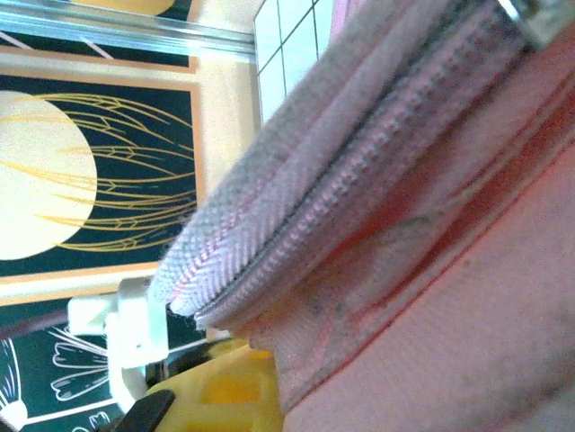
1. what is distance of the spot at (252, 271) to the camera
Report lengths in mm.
Around 67mm.
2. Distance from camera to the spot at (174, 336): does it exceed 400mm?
Yep.
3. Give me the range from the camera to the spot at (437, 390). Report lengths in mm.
Around 53mm.
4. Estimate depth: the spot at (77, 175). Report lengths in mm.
Around 574mm.
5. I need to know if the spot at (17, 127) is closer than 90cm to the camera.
Yep.
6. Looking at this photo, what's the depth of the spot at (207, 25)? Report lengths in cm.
Around 63.6cm.
